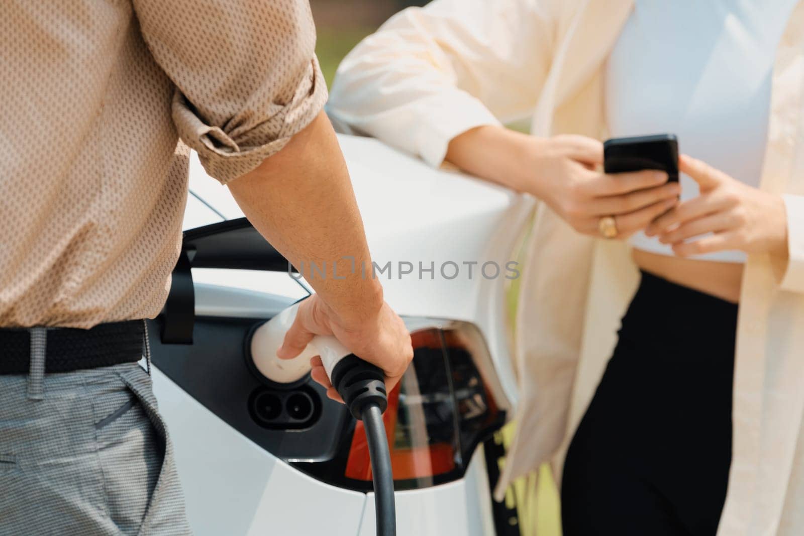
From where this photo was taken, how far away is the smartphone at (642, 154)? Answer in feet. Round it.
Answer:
Approx. 4 ft.
